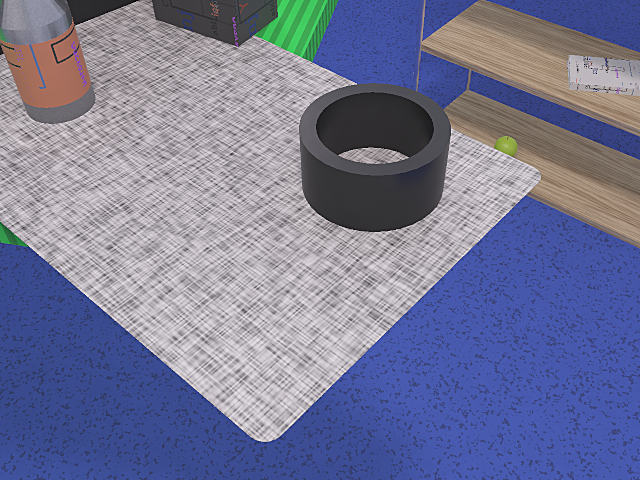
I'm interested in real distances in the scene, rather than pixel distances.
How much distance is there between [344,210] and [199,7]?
10.74 inches

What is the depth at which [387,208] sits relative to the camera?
44.6cm

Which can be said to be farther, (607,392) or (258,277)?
(607,392)

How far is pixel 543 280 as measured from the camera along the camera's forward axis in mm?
1660

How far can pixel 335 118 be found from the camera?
1.611 ft

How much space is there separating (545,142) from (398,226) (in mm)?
1656

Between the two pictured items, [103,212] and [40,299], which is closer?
[103,212]

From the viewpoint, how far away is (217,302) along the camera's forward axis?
0.423 meters

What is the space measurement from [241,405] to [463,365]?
1193mm

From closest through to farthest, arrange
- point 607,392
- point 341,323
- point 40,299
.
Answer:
point 341,323, point 607,392, point 40,299

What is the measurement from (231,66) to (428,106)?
7.98 inches

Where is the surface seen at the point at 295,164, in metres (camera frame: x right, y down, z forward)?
(-0.018, -0.054, 0.510)

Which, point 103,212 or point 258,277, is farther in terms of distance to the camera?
point 103,212

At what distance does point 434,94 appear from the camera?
7.187ft

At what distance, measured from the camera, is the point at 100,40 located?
0.636m

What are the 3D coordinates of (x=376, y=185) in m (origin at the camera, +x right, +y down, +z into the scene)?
(0.034, -0.033, 0.432)

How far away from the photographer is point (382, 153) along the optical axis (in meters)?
0.516

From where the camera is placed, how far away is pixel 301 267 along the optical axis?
441mm

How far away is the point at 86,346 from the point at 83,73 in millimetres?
1126

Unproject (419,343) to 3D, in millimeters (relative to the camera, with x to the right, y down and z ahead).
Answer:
(216, 224, 1544)

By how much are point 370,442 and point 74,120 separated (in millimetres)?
1005

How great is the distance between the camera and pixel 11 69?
0.525 metres

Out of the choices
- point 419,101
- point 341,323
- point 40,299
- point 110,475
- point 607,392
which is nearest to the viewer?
point 341,323
